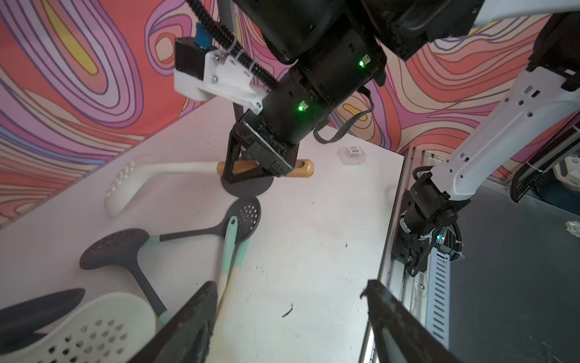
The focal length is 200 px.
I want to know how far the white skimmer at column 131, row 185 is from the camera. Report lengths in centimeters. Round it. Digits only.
29
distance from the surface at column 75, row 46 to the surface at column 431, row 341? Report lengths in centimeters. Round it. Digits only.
71
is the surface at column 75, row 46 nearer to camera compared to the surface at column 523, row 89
No.
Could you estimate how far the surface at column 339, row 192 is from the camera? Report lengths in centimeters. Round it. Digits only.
54
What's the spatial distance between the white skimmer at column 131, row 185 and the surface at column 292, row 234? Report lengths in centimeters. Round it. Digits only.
30
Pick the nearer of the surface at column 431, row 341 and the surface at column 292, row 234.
surface at column 431, row 341
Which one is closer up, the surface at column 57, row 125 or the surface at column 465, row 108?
surface at column 57, row 125
